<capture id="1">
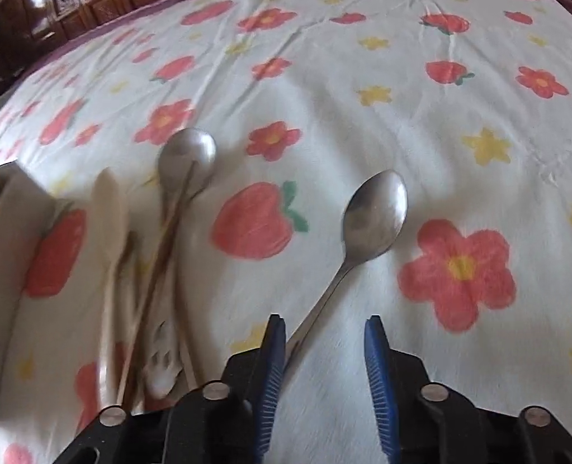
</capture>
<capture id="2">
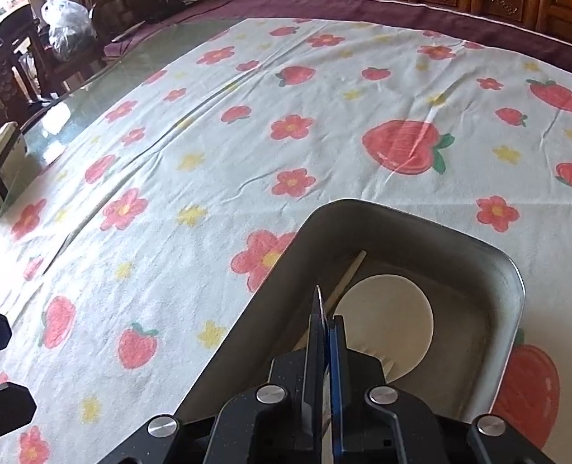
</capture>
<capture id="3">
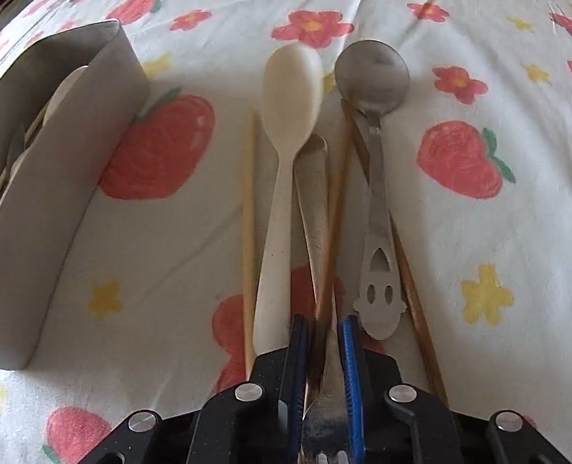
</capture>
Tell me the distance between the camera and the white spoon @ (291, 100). Depth: 161 millimetres.
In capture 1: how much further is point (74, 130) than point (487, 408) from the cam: My estimate is 212 millimetres.
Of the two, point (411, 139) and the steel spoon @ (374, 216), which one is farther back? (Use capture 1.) My answer is point (411, 139).
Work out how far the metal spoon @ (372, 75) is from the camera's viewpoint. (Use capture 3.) 169 millimetres.
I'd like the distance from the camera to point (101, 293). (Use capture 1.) That's 185 millimetres.
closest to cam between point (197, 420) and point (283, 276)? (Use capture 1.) That's point (197, 420).
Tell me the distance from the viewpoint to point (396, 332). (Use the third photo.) Around 125 millimetres.
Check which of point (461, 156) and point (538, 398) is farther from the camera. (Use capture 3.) Point (461, 156) is deeper.
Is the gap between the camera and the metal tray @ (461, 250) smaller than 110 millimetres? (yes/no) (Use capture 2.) no
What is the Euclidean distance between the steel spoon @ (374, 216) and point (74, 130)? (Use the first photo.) My estimate is 338 millimetres.
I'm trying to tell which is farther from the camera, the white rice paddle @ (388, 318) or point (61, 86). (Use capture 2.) Point (61, 86) is the more distant one.
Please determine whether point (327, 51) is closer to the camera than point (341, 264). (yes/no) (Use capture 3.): no
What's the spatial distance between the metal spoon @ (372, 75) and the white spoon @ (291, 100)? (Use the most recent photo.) About 48 millimetres, straight-line.
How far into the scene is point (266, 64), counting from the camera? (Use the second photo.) Maybe 444 millimetres.
